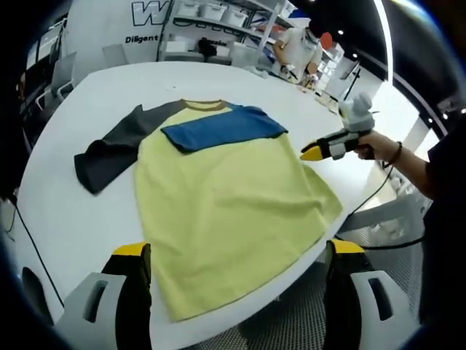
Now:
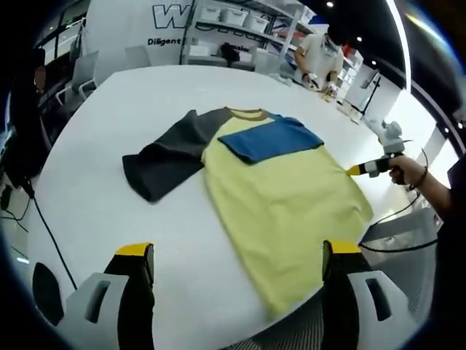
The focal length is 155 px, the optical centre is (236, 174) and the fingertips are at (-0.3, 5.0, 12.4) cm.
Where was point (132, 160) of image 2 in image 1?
[81, 158]
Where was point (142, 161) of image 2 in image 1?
[89, 157]
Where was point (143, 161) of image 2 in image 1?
[90, 157]
